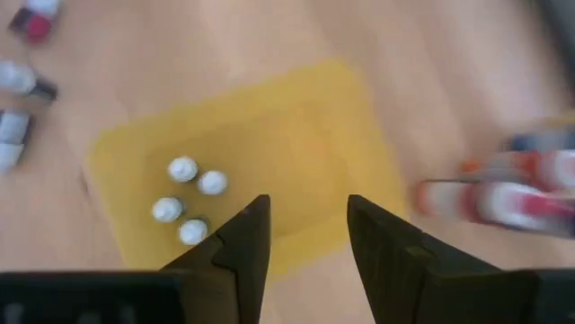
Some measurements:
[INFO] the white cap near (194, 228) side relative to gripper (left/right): left
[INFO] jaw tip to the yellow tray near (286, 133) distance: 15.9 cm
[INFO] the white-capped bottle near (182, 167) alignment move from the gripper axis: left by 8.5 cm; down by 2.2 cm
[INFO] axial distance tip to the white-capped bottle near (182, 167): 9.9 cm
